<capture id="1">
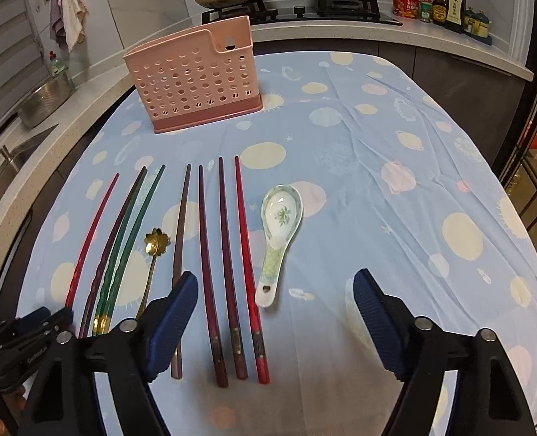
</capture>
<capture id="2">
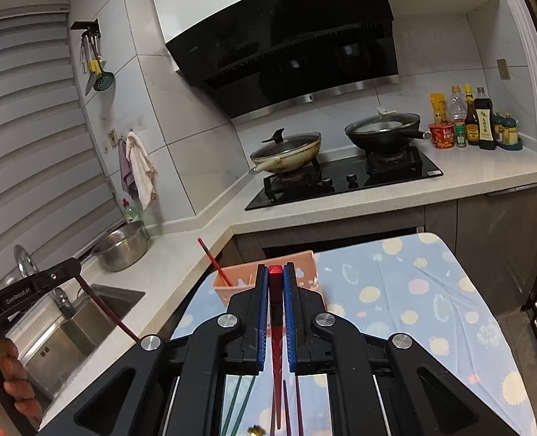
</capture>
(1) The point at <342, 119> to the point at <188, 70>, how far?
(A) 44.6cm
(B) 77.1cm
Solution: (B) 77.1cm
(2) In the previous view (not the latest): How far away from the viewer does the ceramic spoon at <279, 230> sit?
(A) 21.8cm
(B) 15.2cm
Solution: (A) 21.8cm
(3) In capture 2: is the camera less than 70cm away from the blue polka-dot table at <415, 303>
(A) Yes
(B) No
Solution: (A) Yes
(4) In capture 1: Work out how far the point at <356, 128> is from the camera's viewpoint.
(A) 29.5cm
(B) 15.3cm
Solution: (A) 29.5cm
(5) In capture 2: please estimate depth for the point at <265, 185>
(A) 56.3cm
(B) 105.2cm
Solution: (B) 105.2cm
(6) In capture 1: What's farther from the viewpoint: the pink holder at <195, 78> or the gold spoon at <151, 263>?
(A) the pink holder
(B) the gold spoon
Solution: (A) the pink holder
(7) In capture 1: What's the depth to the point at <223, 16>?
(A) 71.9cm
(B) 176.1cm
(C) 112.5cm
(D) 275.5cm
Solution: (A) 71.9cm
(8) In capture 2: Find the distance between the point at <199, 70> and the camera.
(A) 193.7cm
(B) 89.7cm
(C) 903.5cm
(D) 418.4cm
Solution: (B) 89.7cm
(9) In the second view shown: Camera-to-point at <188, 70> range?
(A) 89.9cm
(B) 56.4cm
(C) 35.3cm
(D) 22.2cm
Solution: (A) 89.9cm
